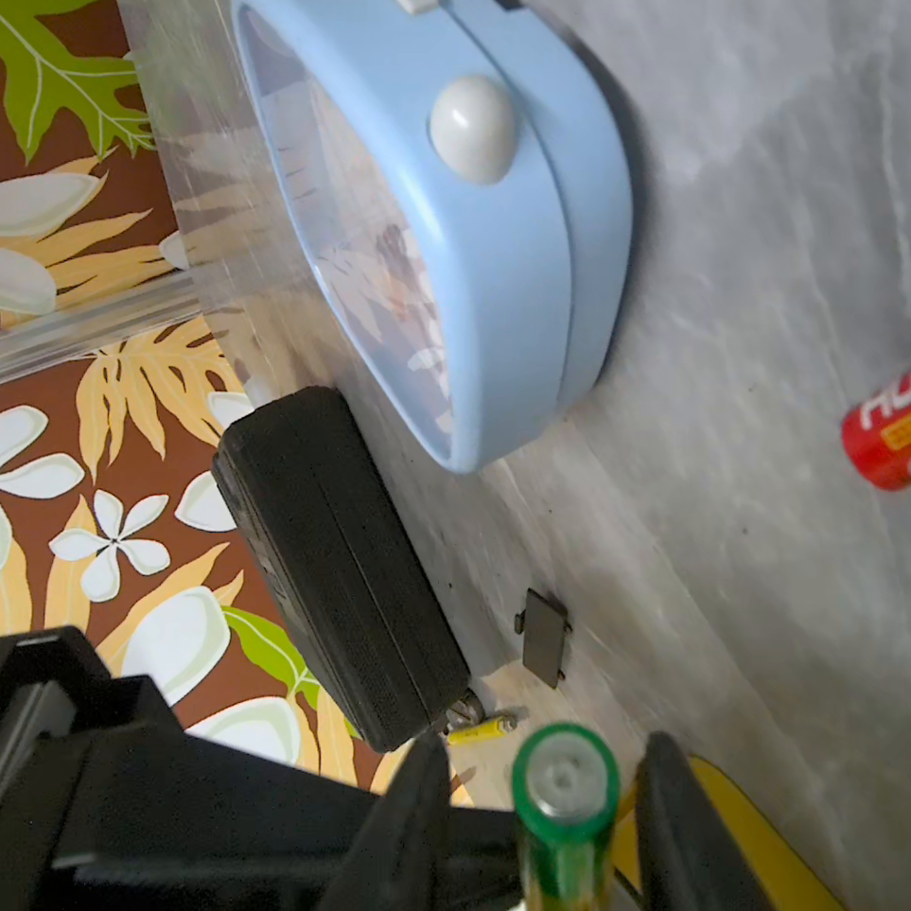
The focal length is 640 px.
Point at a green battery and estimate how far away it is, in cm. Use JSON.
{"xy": [565, 772], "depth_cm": 8.0}
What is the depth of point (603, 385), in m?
0.16
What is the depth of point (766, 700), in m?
0.16
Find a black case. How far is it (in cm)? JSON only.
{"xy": [300, 484], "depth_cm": 33.3}
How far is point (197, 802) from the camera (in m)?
0.09
